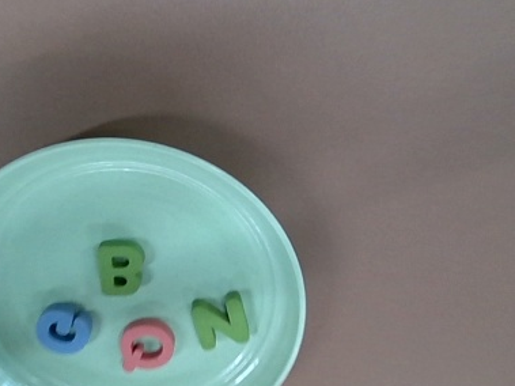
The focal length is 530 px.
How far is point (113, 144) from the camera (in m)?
0.243
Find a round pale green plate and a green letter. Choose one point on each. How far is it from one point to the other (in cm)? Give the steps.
Round pale green plate: at (22, 241), depth ≈ 28.9 cm
Green letter: at (208, 320), depth ≈ 30.4 cm
Offset across the image ≈ 11.2 cm
Depth offset = 30.4 - 28.9 = 1.5 cm
Total distance = sqrt(offset across the image^2 + depth offset^2) = sqrt(11.2^2 + 1.5^2) = 11.3 cm
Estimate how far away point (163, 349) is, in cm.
31.3
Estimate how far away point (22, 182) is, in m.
0.268
